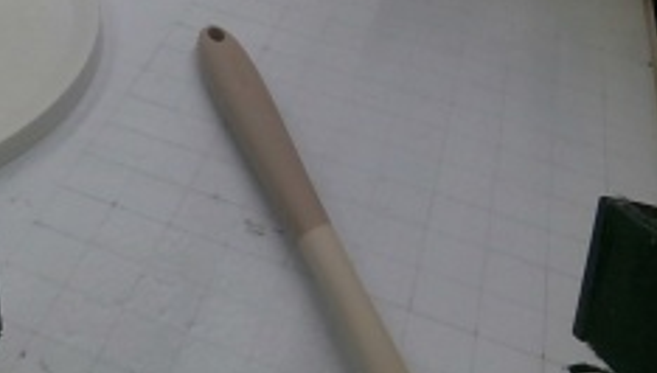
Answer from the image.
I want the depth gap: how far behind pixel [242, 222] is pixel [329, 91]?
5.8 centimeters behind.
I want the depth gap: how far behind pixel [506, 349] is pixel [433, 29]?
11.5 centimeters behind.
I want the depth gap: how far behind pixel [335, 315] is pixel [397, 189]?
4.9 centimeters behind.
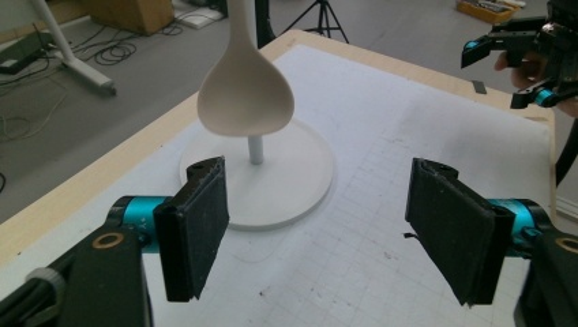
I want the depth gap: how far behind pixel [480, 157] is pixel [226, 26]?
168.0 centimeters behind.
I want the depth gap: how far behind pixel [387, 136] is pixel [436, 53]?
146.1 centimeters behind.
I want the depth gap: how far behind pixel [94, 74] is pixel [171, 19]?
52.5 centimeters behind.
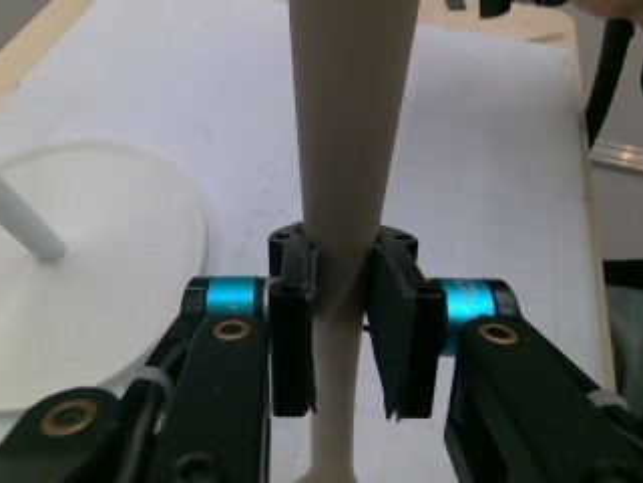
I want the depth gap: how far behind pixel [346, 224] is pixel [465, 119]?
29.7 centimeters behind.
I want the depth gap: how far behind pixel [153, 407] is pixel [330, 284]?
4.1 centimeters behind.
